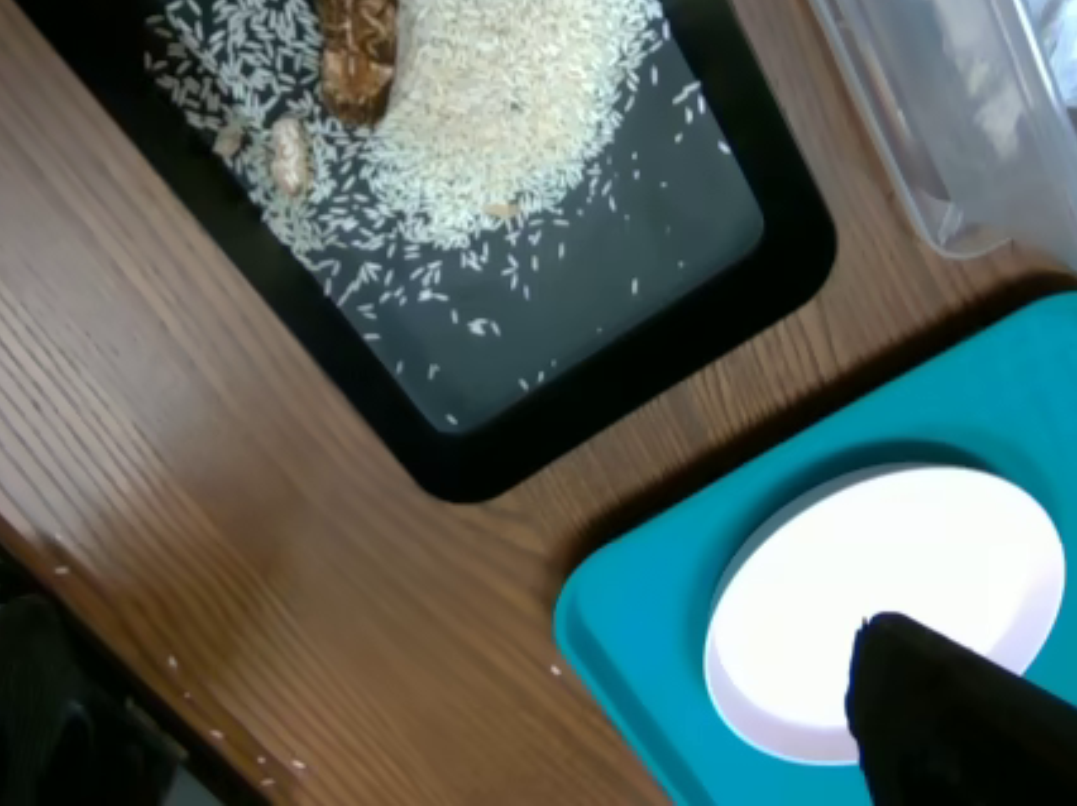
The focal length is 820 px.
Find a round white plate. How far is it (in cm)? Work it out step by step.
Pixel: (924, 541)
Edges: (710, 692), (1042, 513)
Size in pixels = sqrt((1042 - 710)**2 + (692 - 513)**2) = 377 px
Actual size ~ 18.4 cm
Distance from the camera = focal length * actual size / size in pixels = 820 * 18.4 / 377 = 40.0 cm
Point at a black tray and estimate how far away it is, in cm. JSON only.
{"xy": [721, 236], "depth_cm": 33.7}
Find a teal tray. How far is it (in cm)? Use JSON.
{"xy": [1035, 405], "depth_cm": 38.8}
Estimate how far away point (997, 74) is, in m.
0.268
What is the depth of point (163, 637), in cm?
38.6
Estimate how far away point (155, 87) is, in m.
0.288
